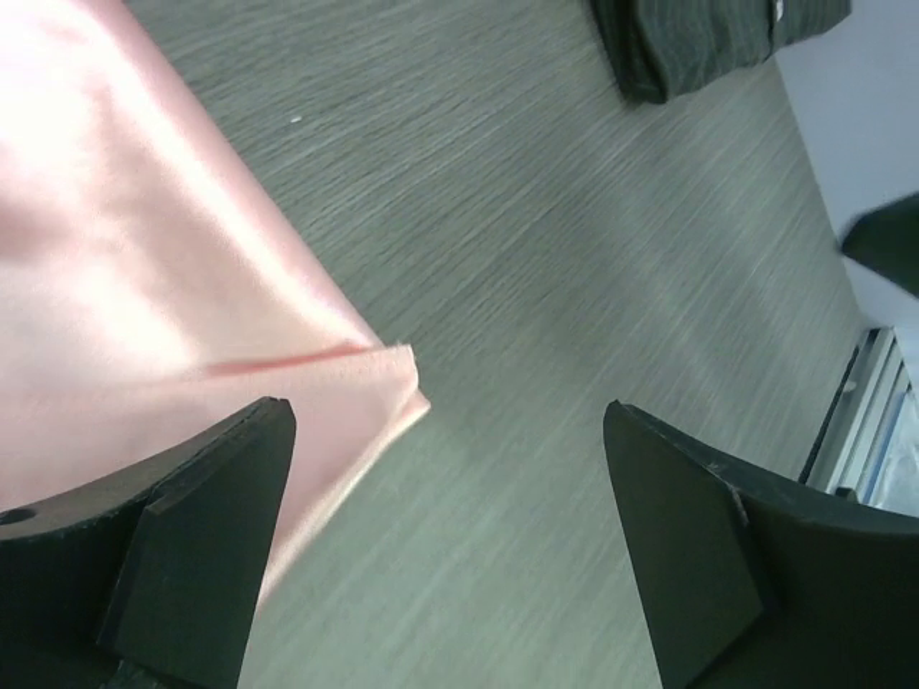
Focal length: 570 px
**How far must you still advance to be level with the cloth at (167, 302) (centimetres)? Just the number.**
3.7

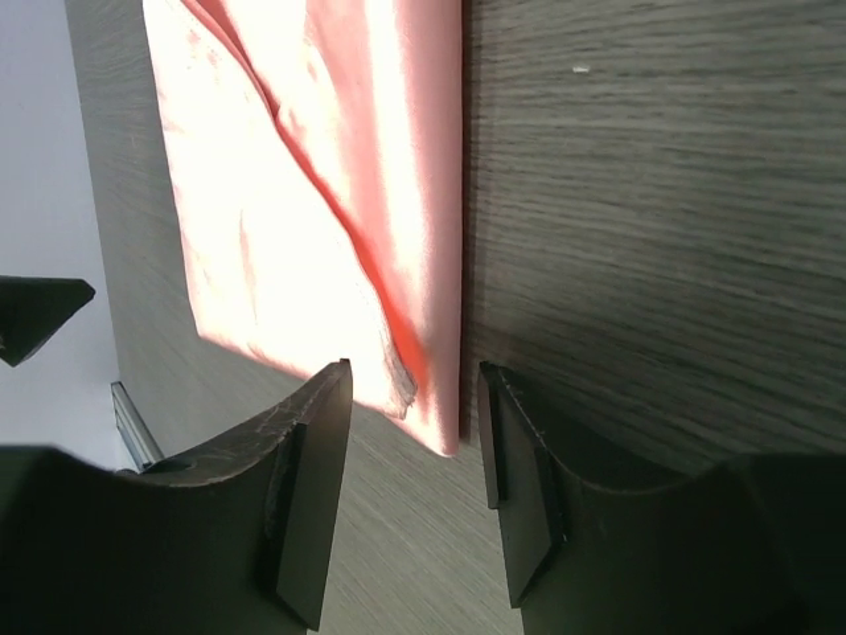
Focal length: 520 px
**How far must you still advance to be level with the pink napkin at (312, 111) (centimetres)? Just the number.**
9.4

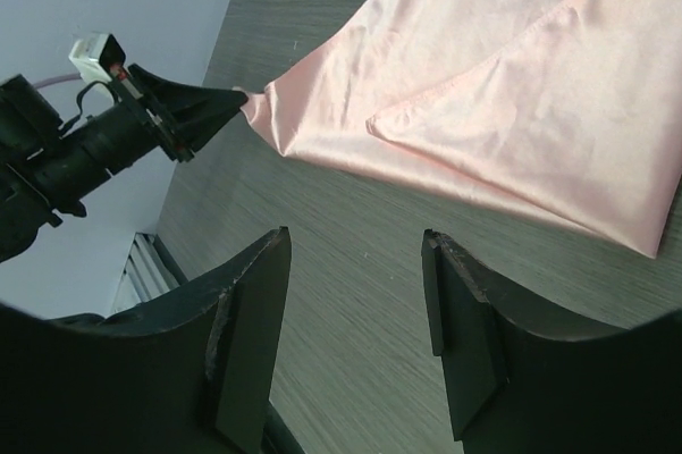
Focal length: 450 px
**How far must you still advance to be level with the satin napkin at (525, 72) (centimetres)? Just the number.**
16.0

